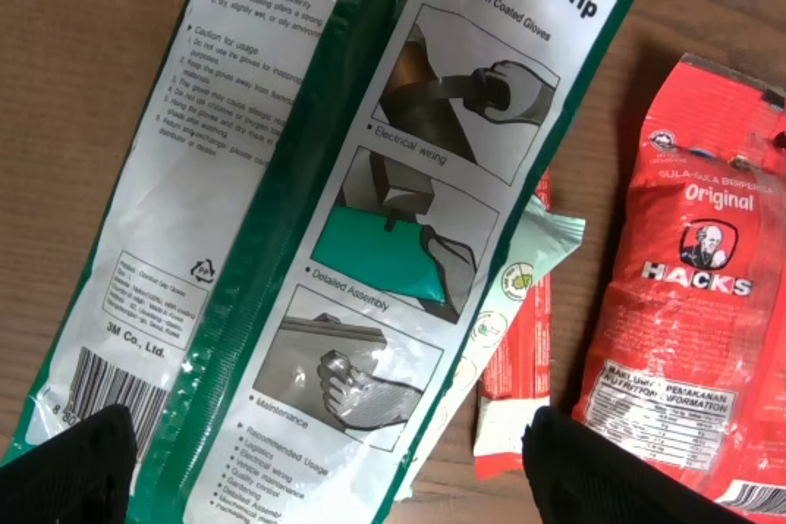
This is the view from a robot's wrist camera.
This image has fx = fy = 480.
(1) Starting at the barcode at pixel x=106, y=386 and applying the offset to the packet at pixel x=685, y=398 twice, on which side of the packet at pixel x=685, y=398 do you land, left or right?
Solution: right
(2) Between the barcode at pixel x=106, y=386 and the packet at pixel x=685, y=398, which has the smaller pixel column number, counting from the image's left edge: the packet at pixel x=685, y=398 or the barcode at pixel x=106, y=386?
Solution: the barcode
